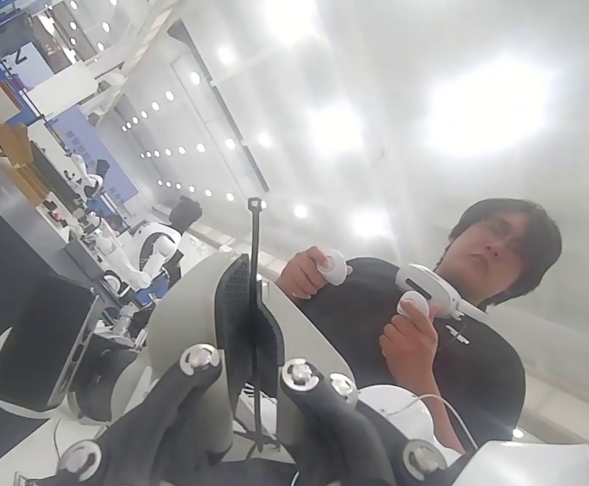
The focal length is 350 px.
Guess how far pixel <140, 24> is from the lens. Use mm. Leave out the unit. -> 5957
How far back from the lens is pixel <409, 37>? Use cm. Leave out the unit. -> 403.5
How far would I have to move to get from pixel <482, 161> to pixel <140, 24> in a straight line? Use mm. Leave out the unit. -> 5764
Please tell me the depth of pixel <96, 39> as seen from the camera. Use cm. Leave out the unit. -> 632.2
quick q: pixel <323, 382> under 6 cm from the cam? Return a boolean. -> False
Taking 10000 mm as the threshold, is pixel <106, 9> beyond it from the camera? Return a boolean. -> False
